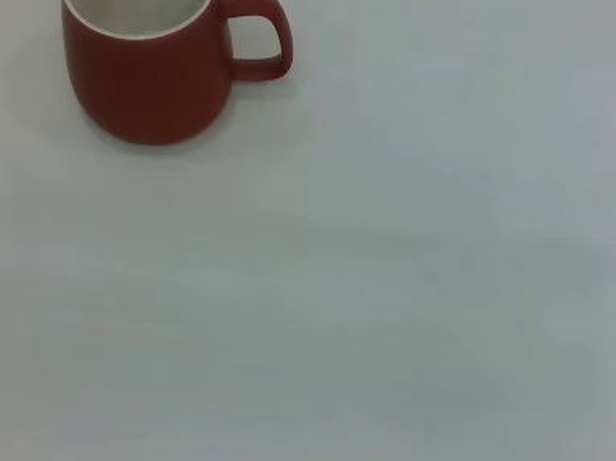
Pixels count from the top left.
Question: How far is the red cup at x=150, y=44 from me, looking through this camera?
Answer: 50.4 cm

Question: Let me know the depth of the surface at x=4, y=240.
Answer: 54.3 cm

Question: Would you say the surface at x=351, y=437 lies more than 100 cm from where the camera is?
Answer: No

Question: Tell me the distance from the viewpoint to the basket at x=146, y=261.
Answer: Not in frame

